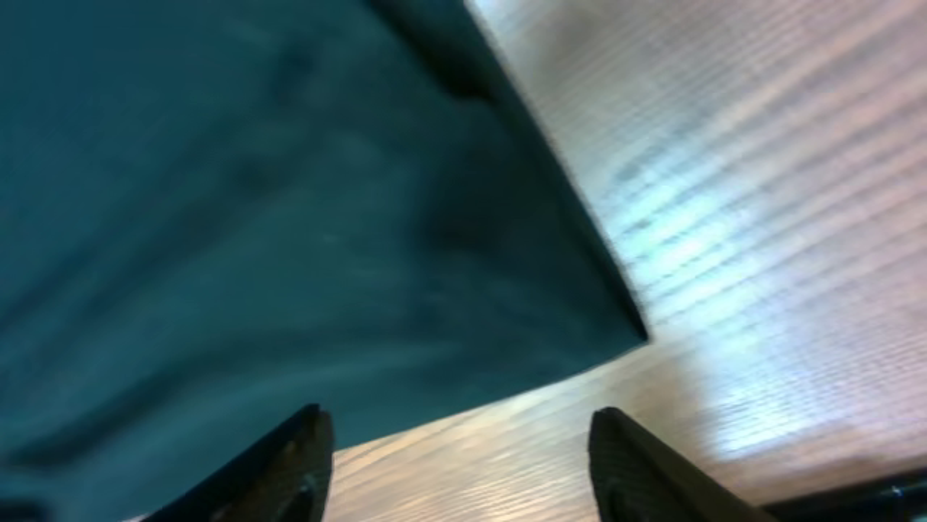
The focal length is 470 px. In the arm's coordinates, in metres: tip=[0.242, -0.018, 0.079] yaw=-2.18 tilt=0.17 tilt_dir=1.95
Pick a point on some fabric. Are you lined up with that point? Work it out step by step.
Fabric: at (287, 237)
Going straight down, the gripper lands at: (484, 222)
Gap right in the picture ≈ -0.077 m
Gap up in the picture ≈ -0.011 m
Picture right, in the arm's axes = (cos(yaw), sin(yaw)) = (cos(-2.18), sin(-2.18)) = (-0.572, -0.820)
Picture up, in the arm's axes = (-sin(yaw), cos(yaw)) = (0.820, -0.572)
Move = gap right * picture right + gap up * picture up = -0.077 * (-0.572, -0.820) + (-0.011) * (0.820, -0.572) = (0.035, 0.069) m
New position = tip + move = (0.242, -0.018) + (0.035, 0.069) = (0.277, 0.051) m
Length of the move = sqrt(0.035^2 + 0.069^2) = 0.077 m
Lined up (within 0.02 m)? 0.077 >= 0.02, so no
